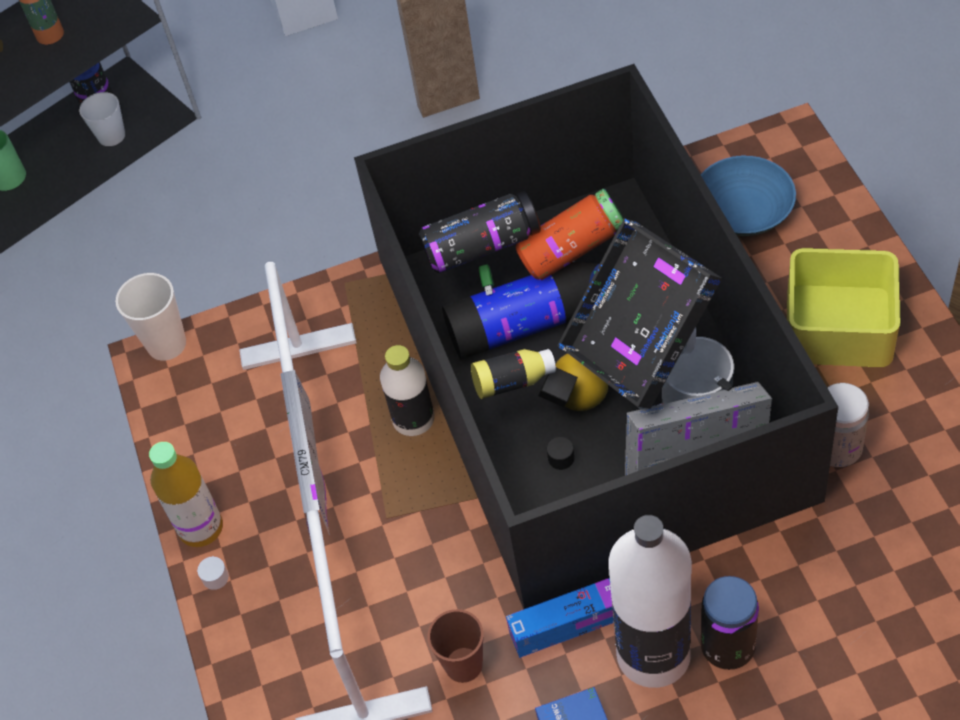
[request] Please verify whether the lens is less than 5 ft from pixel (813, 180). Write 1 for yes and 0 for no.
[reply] 0
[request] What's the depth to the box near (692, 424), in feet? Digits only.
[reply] 6
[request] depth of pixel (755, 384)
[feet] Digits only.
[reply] 6
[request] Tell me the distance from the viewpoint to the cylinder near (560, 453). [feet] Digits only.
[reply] 7
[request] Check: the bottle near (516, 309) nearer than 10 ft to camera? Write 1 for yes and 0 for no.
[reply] 1
